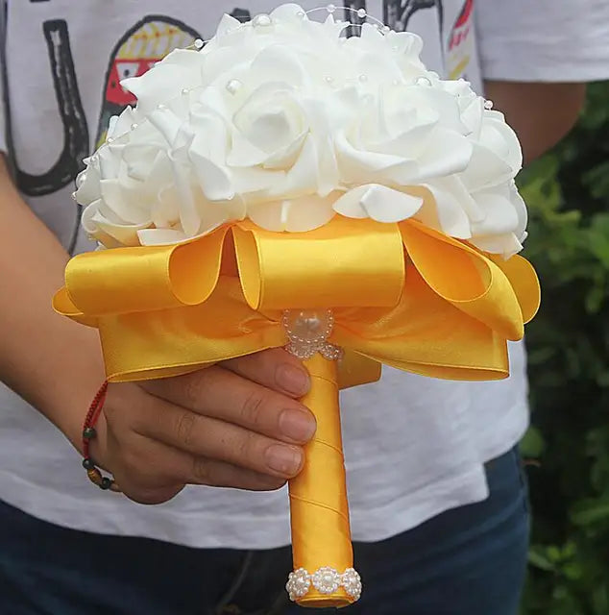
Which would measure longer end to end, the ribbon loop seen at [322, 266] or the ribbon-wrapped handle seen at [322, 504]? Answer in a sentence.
I think the ribbon-wrapped handle.

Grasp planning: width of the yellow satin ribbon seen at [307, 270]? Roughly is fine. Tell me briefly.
Maybe 20 centimetres.

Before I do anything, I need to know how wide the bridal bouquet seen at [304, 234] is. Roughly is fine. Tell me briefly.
Around 20 centimetres, I'd say.

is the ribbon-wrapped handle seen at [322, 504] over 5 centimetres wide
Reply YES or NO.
NO

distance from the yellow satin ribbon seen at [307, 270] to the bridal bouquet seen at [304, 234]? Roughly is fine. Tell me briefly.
Looks like 2 centimetres.

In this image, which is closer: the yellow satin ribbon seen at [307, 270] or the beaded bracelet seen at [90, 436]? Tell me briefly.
Should be the yellow satin ribbon.

